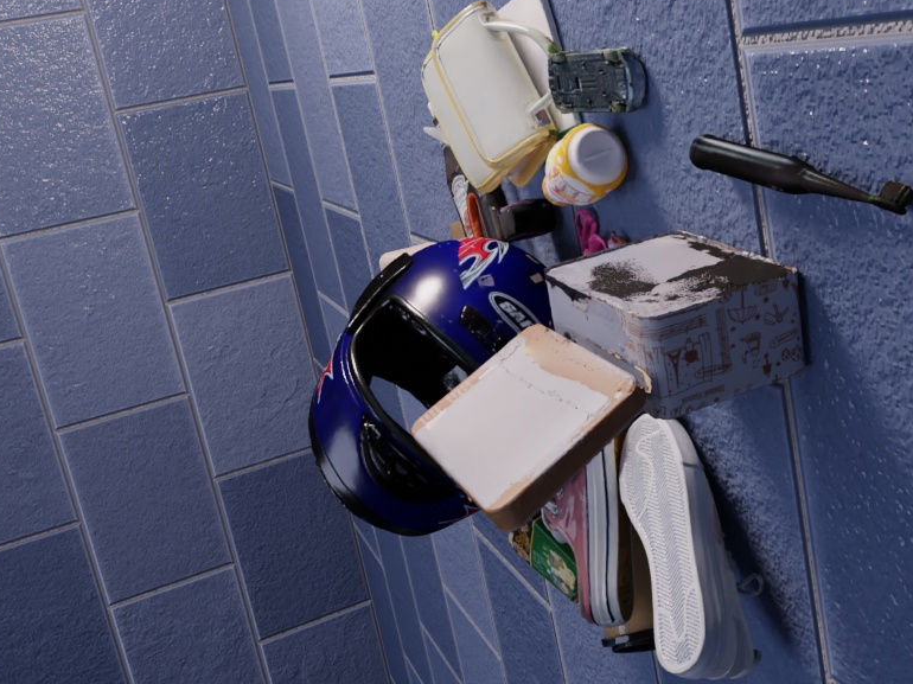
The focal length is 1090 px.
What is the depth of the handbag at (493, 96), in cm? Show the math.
Opposite edges: (487, 2), (487, 192)
True span ≈ 18.3 cm
Span in pixels = 192 - 2 = 190 px
Distance = focal length × true span / span in pixels = 1090 × 18.3 / 190 = 105.0 cm
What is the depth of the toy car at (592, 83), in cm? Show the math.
Opposite edges: (548, 85), (647, 78)
True span ≈ 8.4 cm
Span in pixels = √((647 - 548)² + (85 - 78)²) = 99 px
Distance = focal length × true span / span in pixels = 1090 × 8.4 / 99 = 92.5 cm
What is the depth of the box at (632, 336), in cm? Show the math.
Opposite edges: (430, 456), (783, 264)
True span ≈ 28.9 cm
Span in pixels = √((783 - 430)² + (456 - 264)²) = 402 px
Distance = focal length × true span / span in pixels = 1090 × 28.9 / 402 = 78.4 cm
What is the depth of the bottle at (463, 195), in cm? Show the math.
Opposite edges: (445, 143), (473, 236)
True span ≈ 11.5 cm
Span in pixels = √((473 - 445)² + (236 - 143)²) = 97 px
Distance = focal length × true span / span in pixels = 1090 × 11.5 / 97 = 129.2 cm
